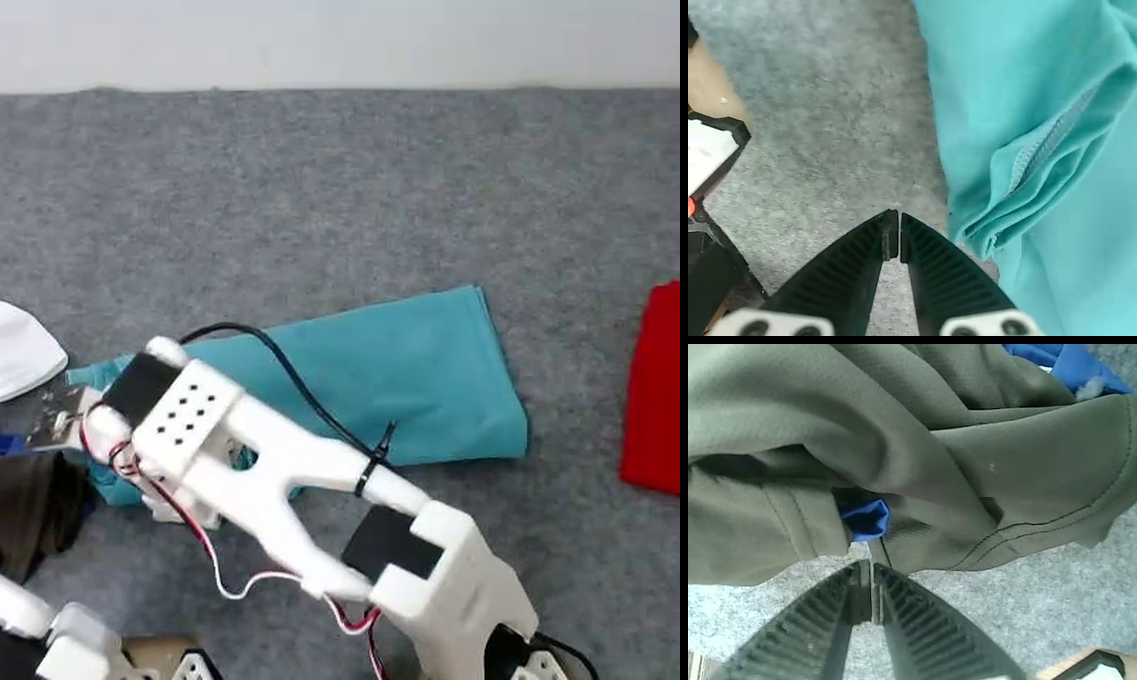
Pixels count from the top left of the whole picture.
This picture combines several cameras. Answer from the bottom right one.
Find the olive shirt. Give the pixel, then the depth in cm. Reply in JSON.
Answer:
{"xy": [832, 406], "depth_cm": 10.7}

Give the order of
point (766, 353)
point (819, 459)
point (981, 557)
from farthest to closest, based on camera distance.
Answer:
point (981, 557) > point (819, 459) > point (766, 353)

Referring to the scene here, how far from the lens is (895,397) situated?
12.2cm

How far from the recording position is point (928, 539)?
19.4 centimetres

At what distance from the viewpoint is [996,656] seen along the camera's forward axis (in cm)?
8.6

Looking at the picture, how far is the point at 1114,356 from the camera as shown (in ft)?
0.61

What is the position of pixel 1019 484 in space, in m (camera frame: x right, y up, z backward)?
(0.040, 0.010, -0.151)

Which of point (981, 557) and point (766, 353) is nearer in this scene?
point (766, 353)

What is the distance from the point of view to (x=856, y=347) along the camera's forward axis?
116 mm

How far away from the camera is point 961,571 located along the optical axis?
8.81 inches

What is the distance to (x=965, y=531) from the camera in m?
0.19

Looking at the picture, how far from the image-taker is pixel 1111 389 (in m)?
0.17

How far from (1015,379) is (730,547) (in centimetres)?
11.6

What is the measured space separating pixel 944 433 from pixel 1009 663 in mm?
75

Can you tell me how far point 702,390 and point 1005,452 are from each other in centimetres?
9.5

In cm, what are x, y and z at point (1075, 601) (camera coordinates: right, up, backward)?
(8.8, -4.8, -22.2)

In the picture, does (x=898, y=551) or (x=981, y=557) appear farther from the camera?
(x=981, y=557)
